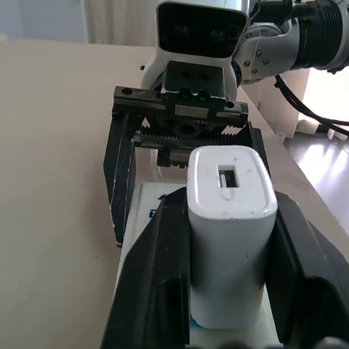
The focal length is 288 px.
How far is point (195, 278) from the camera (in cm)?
7.6
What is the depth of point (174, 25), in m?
0.136
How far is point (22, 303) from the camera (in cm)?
12.3
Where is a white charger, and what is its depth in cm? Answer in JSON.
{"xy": [226, 217], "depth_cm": 6.6}
